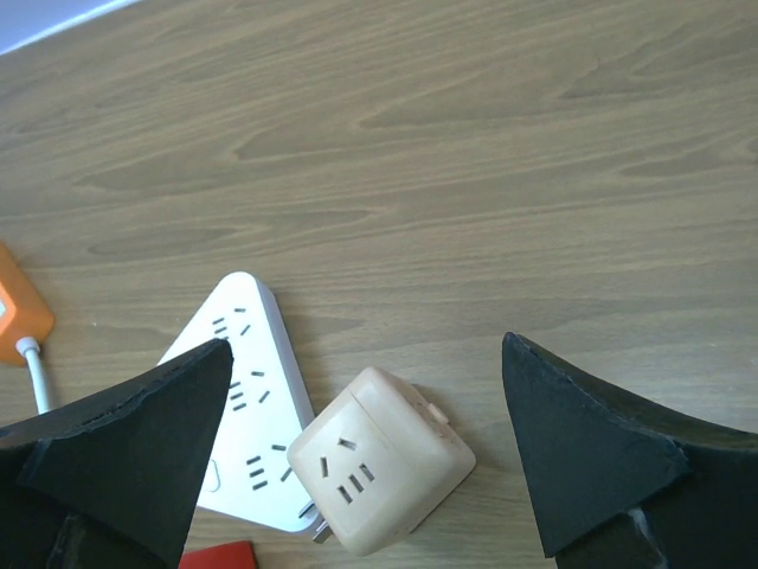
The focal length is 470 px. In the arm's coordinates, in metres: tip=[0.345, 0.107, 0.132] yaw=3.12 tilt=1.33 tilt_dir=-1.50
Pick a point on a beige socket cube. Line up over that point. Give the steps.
Beige socket cube: pixel (377, 461)
Spot straight below the gripper: (451, 408)
Gap right in the image ≈ -0.018 m
Gap up in the image ≈ -0.028 m
Image right, in the arm's axes = (cos(yaw), sin(yaw)) = (cos(3.12), sin(3.12)) = (-1.000, 0.022)
Image up, in the arm's axes = (-sin(yaw), cos(yaw)) = (-0.022, -1.000)
Move = gap right × image right + gap up × image up = -0.018 × (-1.000, 0.022) + (-0.028) × (-0.022, -1.000) = (0.019, 0.028) m
Target = tip + move = (0.345, 0.107) + (0.019, 0.028) = (0.364, 0.135) m
Distance to move = √(0.019² + 0.028²) = 0.034 m
Lined up to begin with (within 0.02 m)? 0.034 ≥ 0.02, so no
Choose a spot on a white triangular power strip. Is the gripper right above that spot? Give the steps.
White triangular power strip: pixel (251, 485)
Spot straight below the gripper: (451, 408)
Gap right in the image ≈ -0.095 m
Gap up in the image ≈ -0.035 m
Image right, in the arm's axes = (cos(yaw), sin(yaw)) = (cos(3.12), sin(3.12)) = (-1.000, 0.022)
Image up, in the arm's axes = (-sin(yaw), cos(yaw)) = (-0.022, -1.000)
Move = gap right × image right + gap up × image up = -0.095 × (-1.000, 0.022) + (-0.035) × (-0.022, -1.000) = (0.096, 0.033) m
Target = tip + move = (0.345, 0.107) + (0.096, 0.033) = (0.441, 0.140) m
Distance to move = √(0.096² + 0.033²) = 0.102 m
Lined up (within 0.02 m)? 0.102 ≥ 0.02, so no
